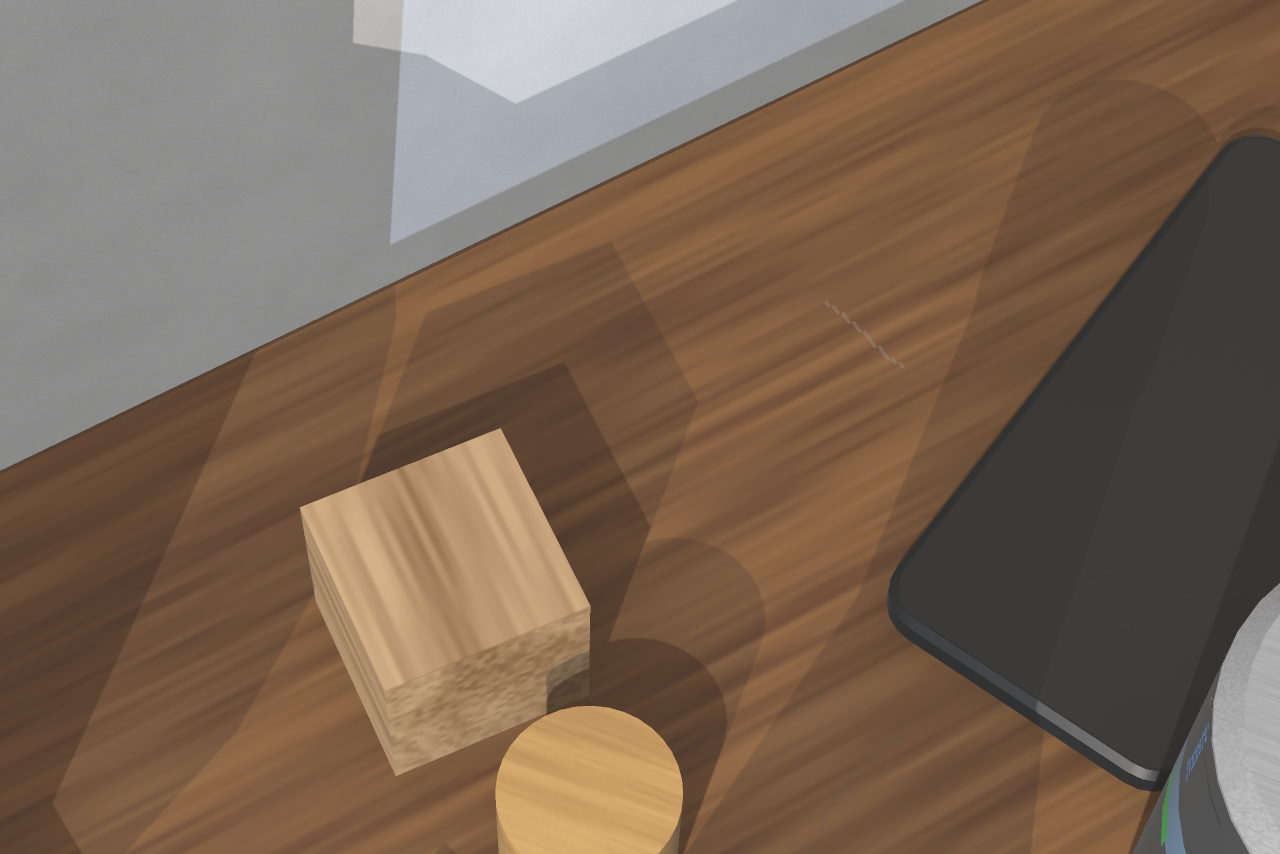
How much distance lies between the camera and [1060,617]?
1.885 feet

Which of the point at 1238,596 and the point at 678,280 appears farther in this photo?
the point at 678,280

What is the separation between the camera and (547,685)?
0.560m

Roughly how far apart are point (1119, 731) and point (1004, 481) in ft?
0.185

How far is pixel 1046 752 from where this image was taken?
22.43 inches

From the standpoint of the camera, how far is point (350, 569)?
21.28 inches

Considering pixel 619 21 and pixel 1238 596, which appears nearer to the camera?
pixel 1238 596

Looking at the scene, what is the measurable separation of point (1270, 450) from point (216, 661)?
0.212 meters

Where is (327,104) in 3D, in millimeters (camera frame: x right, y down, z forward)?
(-69, -71, 657)

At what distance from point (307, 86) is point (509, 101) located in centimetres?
6.4

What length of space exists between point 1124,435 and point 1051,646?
50 millimetres

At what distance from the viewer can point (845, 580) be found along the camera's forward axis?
0.586 metres

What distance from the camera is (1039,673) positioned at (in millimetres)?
569

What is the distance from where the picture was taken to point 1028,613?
22.63 inches

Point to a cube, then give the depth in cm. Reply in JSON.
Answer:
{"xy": [449, 600], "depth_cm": 53.8}

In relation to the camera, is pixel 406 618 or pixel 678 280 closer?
pixel 406 618

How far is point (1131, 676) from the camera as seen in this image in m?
0.569

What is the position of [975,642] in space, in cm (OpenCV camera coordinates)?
(6.4, 4.1, 57.2)
